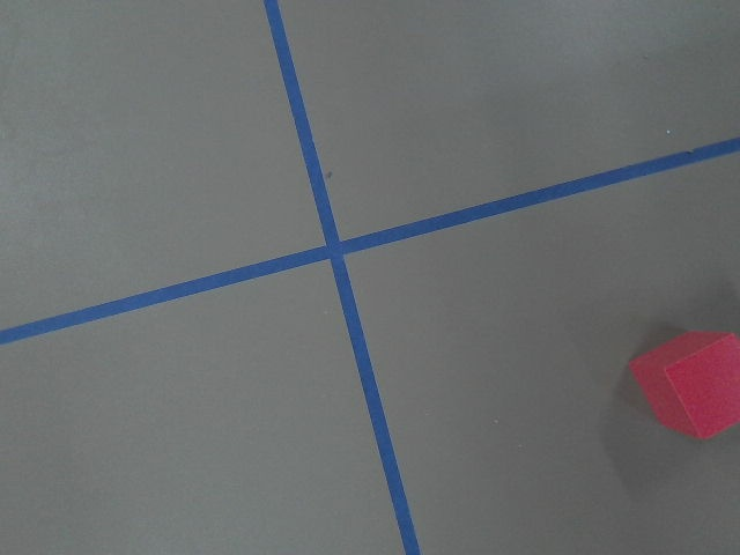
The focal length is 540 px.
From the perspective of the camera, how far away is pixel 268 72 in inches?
15.75

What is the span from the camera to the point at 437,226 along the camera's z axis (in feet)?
1.274

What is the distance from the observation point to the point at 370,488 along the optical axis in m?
0.375

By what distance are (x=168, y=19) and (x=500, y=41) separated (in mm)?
250

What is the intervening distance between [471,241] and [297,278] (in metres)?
0.128

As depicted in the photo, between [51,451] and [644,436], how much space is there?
42.0 cm

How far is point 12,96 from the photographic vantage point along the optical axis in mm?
404

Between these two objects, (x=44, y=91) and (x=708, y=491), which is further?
(x=44, y=91)

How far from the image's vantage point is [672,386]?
33.1cm

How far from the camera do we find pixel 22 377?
388 millimetres

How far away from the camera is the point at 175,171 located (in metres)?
0.396

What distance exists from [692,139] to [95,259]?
1.456 ft

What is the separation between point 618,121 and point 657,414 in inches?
8.27

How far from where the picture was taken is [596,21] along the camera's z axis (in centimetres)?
39.8

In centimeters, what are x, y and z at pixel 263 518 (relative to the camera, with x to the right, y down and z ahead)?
(-7.5, 16.7, 37.5)

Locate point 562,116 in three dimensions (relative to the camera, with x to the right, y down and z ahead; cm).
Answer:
(14.1, -12.0, 39.3)

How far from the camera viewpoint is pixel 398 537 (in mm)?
372

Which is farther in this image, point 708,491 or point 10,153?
point 10,153

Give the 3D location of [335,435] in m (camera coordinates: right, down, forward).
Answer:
(-0.024, 0.110, 0.378)

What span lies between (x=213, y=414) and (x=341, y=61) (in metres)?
0.274
